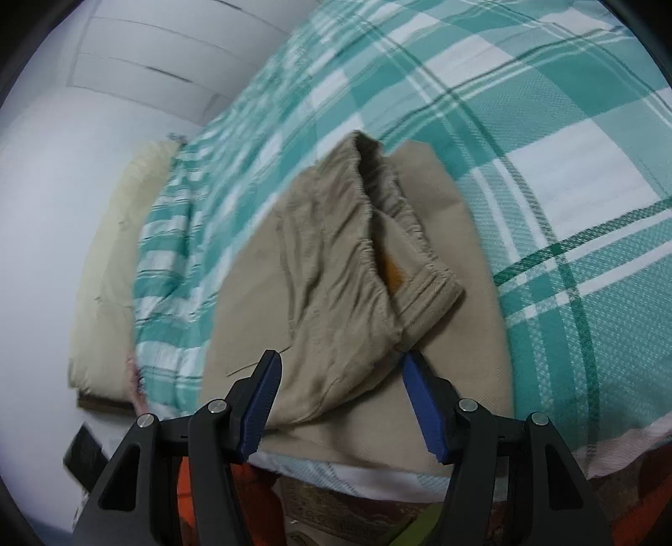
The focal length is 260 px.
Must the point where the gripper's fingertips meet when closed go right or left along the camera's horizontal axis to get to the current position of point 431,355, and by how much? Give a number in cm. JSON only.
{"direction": "right", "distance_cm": 4.0}

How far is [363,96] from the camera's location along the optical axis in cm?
25.6

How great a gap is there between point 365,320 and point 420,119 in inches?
7.48

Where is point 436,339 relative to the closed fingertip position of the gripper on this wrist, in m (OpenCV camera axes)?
(0.042, -0.014, -0.021)

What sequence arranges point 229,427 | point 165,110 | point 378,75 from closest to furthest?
point 229,427 < point 378,75 < point 165,110

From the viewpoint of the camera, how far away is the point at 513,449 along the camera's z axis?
5.4 centimetres

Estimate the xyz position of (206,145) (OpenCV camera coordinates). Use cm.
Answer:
(-68.9, -74.1, 105.3)

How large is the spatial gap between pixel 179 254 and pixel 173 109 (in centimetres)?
192.0

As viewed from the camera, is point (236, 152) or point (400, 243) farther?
point (236, 152)

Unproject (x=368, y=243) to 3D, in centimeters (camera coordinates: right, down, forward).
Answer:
(1.4, -2.3, 12.6)

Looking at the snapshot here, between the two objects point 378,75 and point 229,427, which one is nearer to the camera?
point 229,427

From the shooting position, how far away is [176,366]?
56.9cm

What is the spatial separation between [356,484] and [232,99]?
8.241 feet

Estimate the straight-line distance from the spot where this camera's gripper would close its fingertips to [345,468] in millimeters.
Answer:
89

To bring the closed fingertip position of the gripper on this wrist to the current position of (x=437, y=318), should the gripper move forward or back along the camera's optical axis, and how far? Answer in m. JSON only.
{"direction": "back", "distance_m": 0.023}

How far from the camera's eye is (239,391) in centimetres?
8.0

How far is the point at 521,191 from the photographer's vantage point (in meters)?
0.116

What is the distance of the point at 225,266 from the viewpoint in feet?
1.559

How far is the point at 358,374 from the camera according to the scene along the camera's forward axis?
11.0 centimetres

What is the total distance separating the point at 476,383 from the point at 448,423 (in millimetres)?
37

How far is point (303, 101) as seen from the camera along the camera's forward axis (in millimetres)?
384

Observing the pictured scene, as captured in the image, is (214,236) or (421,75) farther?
(214,236)

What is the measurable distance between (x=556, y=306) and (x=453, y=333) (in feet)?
0.188

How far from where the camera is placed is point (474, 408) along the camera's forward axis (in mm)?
66

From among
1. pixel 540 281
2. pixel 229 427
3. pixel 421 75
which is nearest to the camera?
pixel 229 427

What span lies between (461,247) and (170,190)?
4.053 feet

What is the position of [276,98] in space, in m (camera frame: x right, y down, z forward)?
(-0.166, -0.502, 0.529)
